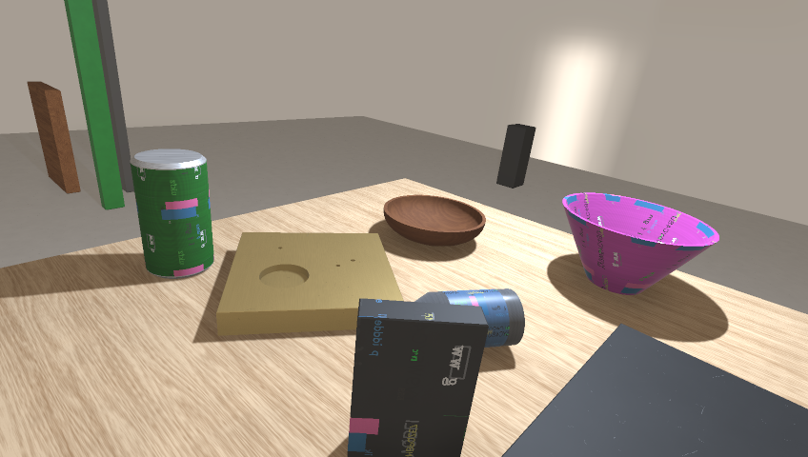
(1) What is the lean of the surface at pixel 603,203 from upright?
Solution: Approx. 29°.
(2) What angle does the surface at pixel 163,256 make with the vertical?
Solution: Approx. 0°.
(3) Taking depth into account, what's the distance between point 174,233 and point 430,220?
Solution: Approx. 0.35m.
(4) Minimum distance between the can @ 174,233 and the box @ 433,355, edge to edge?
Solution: Approx. 0.26m.
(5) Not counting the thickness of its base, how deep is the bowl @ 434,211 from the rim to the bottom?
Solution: Approx. 0.04m.
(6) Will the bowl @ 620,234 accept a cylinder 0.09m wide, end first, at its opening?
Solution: Yes.
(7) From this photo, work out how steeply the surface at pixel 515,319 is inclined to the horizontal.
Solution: Approx. 60°.
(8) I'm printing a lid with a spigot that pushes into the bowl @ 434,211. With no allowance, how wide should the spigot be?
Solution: Approx. 0.13m.
